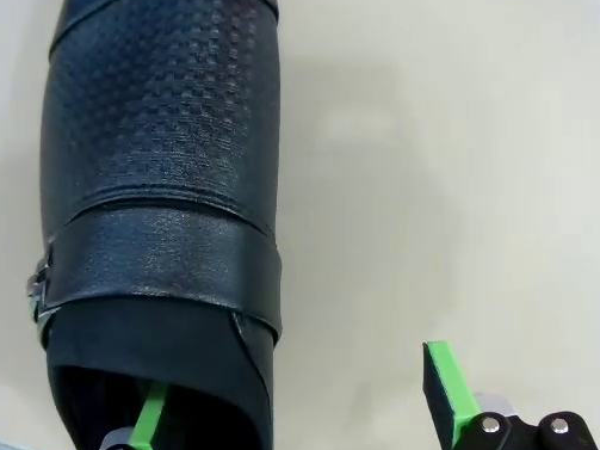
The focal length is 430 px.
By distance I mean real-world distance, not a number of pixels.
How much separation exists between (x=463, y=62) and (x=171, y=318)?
6.44 inches

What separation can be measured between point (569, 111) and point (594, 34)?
0.050 metres

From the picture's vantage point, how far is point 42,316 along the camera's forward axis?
0.103 metres

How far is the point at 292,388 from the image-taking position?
0.209m

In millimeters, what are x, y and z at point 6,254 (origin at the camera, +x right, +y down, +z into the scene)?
(-139, 13, 172)

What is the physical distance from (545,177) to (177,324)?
192 mm

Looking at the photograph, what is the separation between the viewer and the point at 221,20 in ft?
0.408

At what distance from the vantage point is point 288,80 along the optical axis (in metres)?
0.171

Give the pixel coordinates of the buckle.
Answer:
(37, 287)

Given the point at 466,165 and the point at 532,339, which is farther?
the point at 532,339

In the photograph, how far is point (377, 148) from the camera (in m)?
0.183

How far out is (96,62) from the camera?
123 millimetres

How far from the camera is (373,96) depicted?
17.7 cm

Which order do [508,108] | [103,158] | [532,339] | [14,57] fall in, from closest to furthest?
[103,158]
[14,57]
[508,108]
[532,339]

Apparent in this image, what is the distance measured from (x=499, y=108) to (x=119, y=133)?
0.164 metres

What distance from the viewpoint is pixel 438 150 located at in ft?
0.614

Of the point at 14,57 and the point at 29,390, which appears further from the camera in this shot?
the point at 29,390

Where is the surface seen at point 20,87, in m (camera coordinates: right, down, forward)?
(-0.121, -0.061, 0.154)
